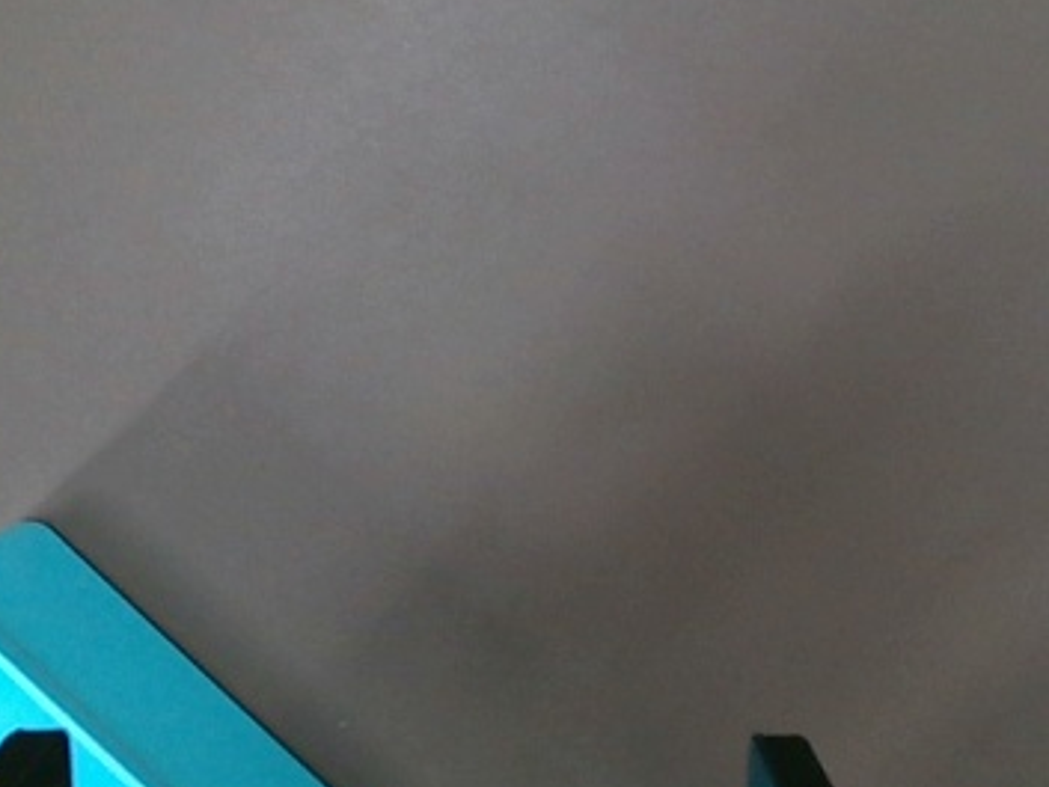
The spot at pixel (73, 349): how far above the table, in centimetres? 0.0 cm
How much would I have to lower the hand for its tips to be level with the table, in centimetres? 28.3 cm
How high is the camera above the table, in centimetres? 43.9 cm
